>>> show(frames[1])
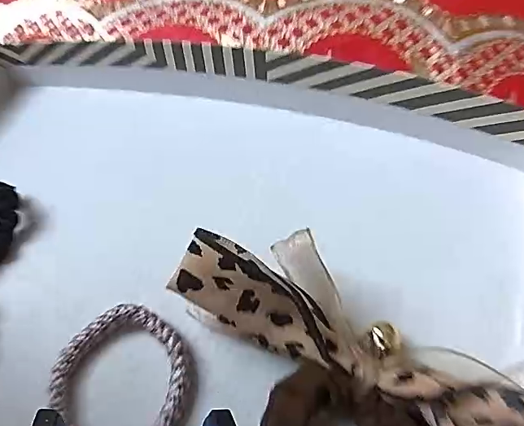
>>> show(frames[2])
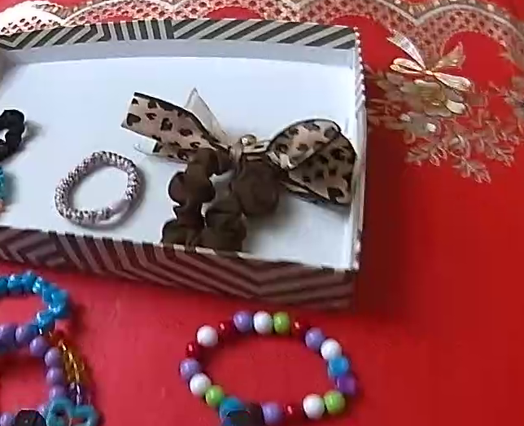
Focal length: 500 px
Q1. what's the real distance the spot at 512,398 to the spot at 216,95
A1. 10.7 in.

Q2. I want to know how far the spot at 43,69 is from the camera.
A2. 16.1 in.

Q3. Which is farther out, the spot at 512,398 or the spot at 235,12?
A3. The spot at 235,12.

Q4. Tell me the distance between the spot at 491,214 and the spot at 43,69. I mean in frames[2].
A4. 14.8 in.

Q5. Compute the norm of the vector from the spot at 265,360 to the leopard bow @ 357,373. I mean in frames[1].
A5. 1.5 in.

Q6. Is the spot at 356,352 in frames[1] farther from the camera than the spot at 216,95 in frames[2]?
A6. Nope.

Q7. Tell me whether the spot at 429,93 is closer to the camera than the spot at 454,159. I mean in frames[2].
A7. Nope.

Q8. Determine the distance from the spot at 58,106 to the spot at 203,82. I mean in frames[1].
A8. 3.6 in.

